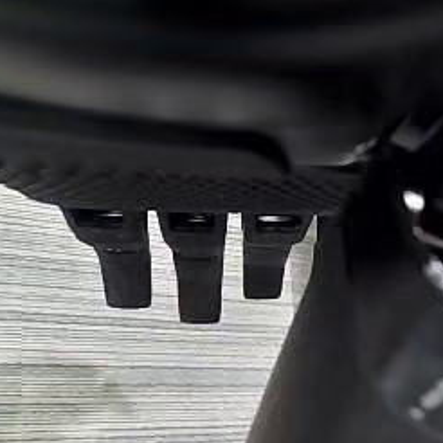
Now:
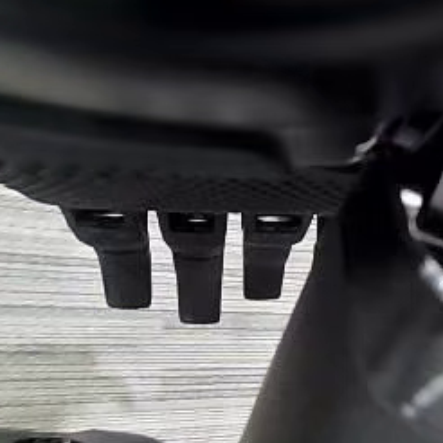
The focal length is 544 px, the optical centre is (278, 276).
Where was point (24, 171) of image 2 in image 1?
on the gripper
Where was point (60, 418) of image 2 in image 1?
out of view
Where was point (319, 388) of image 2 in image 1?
on the gripper
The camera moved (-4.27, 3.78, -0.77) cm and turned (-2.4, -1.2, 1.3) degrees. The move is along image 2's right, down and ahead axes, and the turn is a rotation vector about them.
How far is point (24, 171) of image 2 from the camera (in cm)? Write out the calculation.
Same point in image 1: it moves with the camera, so can't triangulate
Depth by eye ≈ 7.6 cm
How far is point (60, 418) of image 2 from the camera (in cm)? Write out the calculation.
Same point in image 1: out of view, so can't triangulate
Depth by eye ≈ 53.7 cm
